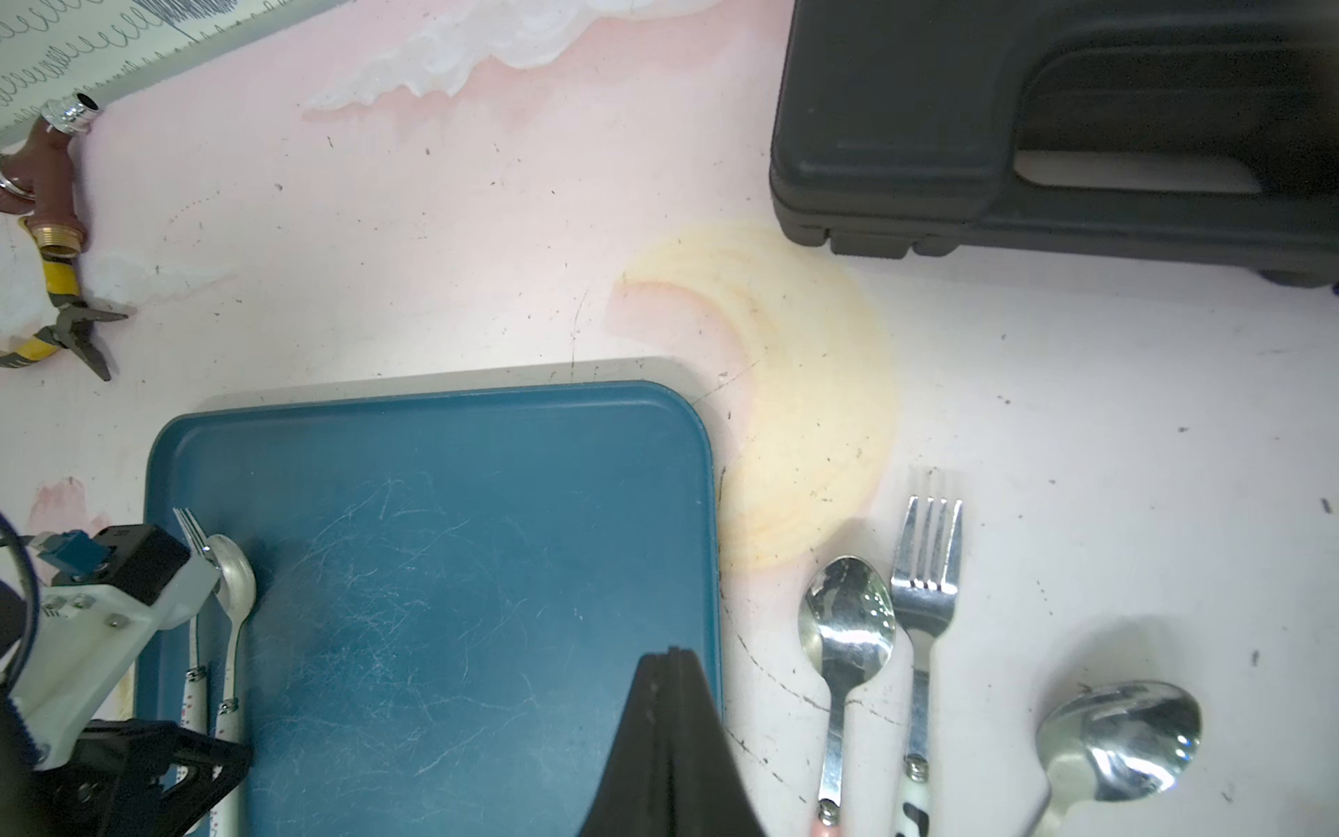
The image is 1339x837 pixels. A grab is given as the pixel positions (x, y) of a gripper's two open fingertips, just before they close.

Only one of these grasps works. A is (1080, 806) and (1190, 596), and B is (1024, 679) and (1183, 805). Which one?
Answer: B

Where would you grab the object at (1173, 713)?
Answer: [[1032, 669], [1190, 800]]

